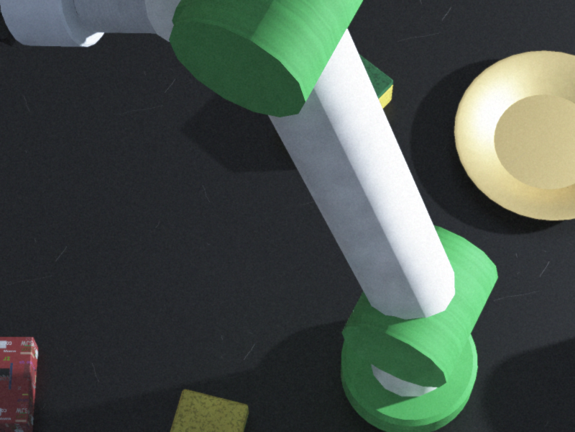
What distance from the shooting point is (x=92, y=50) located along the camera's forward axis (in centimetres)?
145.4

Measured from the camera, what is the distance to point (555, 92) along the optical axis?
142.8cm

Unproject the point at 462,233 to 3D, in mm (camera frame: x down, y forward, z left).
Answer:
(15, 1380, -151)

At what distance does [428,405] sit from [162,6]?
44.6 centimetres

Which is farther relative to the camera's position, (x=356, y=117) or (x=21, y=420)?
(x=21, y=420)

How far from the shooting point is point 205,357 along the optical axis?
52.66 inches

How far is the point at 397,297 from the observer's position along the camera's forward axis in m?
1.109

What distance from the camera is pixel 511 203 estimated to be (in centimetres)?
137.2

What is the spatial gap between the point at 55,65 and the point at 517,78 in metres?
0.415

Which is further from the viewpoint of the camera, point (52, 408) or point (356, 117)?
point (52, 408)

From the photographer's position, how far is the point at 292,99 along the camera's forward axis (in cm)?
87.6

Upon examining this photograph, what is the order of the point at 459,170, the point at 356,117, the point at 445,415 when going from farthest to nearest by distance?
the point at 459,170 > the point at 445,415 > the point at 356,117

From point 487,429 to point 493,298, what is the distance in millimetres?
115

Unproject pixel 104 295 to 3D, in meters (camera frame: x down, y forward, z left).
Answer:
(0.067, 1.360, 0.155)

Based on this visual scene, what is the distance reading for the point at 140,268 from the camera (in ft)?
4.494

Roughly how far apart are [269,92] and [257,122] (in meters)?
0.541

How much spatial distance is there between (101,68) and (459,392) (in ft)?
1.447

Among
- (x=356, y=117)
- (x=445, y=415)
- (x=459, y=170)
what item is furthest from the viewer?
(x=459, y=170)

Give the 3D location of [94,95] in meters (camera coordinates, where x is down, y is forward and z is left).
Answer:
(-0.108, 1.436, 0.173)

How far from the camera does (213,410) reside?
1.294 meters

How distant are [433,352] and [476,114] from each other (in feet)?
1.113

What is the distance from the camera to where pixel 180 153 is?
1.413 meters

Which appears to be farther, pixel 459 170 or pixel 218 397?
pixel 459 170
